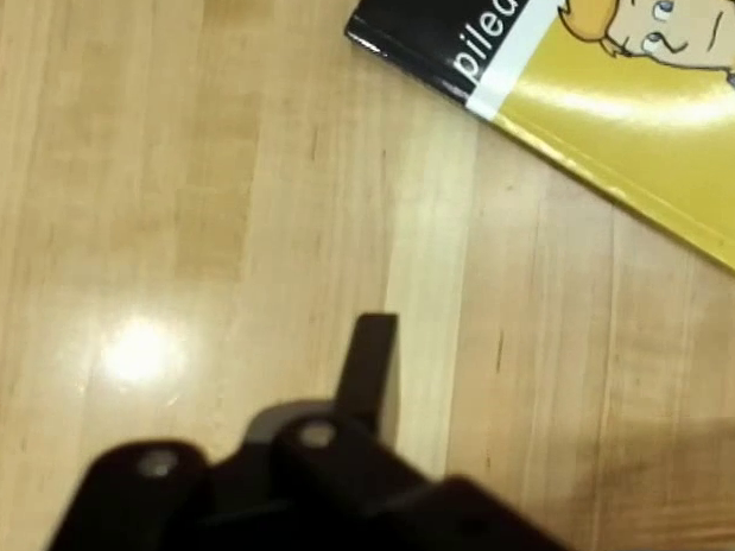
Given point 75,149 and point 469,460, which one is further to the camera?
point 75,149

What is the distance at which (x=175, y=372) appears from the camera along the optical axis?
12.95 inches

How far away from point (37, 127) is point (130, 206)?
0.161 feet

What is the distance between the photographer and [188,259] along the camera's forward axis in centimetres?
33.0

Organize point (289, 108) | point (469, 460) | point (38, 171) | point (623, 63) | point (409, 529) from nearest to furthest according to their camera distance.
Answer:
point (409, 529)
point (623, 63)
point (469, 460)
point (289, 108)
point (38, 171)

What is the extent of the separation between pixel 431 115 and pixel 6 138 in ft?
0.539

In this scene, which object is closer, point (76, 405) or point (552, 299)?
point (552, 299)

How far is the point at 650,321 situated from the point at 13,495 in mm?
239

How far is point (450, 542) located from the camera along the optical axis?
0.087 m

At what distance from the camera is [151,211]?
335mm

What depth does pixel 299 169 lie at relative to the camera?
12.66 inches

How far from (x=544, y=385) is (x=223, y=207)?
133mm

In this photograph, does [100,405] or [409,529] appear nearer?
[409,529]

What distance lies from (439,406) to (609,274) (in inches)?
2.94

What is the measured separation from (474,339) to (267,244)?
3.26 inches

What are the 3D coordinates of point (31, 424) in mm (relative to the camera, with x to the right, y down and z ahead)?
(-122, 55, 342)

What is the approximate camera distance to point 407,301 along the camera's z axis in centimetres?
30.9

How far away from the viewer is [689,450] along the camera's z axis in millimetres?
281

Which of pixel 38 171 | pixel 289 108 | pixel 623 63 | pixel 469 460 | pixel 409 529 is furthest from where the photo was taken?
pixel 38 171

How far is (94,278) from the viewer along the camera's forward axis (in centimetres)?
33.9

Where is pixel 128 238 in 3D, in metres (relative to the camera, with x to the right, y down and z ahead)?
(-0.087, -0.014, 0.337)

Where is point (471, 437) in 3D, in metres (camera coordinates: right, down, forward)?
(0.036, 0.056, 0.300)

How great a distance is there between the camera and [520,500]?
295mm
